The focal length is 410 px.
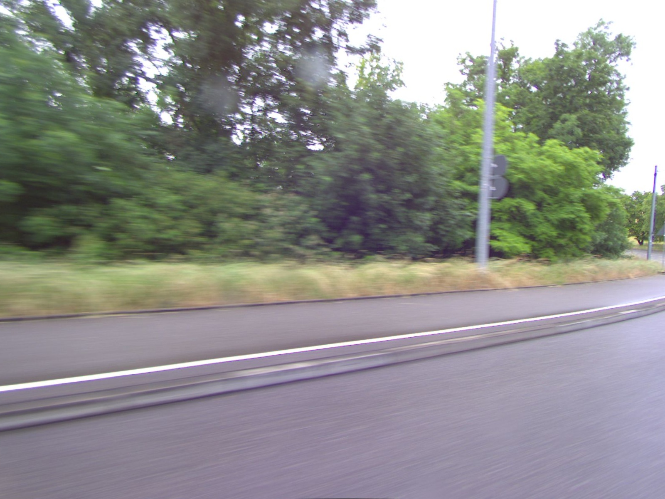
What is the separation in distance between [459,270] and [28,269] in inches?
353

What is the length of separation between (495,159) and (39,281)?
10831mm

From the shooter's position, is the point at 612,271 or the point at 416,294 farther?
the point at 612,271

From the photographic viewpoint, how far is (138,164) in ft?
36.6

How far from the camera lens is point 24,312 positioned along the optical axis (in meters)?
6.00

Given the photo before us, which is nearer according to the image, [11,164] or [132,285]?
[132,285]

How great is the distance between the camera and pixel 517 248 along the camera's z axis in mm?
14953

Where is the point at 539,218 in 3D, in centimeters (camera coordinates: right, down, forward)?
(837, -118, 1617)

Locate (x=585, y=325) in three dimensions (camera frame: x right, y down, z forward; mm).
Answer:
(5027, 1457, 7903)

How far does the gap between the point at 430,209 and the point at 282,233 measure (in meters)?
5.53

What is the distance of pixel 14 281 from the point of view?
242 inches

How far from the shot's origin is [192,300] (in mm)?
7070

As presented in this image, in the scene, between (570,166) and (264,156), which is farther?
(570,166)

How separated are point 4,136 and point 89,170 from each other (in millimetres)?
1791

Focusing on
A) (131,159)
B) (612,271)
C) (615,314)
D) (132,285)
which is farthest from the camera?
(612,271)

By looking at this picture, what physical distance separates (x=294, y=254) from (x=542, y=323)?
6.45 m

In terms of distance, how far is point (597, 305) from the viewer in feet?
31.0

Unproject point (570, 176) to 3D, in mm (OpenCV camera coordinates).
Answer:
(10573, -3108, 17720)

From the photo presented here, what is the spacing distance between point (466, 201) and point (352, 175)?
6.54 metres

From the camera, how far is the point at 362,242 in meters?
12.6

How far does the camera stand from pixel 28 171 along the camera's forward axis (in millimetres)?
7936

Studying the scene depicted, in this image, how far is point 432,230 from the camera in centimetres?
1462

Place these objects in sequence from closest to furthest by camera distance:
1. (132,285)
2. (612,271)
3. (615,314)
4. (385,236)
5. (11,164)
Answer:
1. (132,285)
2. (11,164)
3. (615,314)
4. (385,236)
5. (612,271)
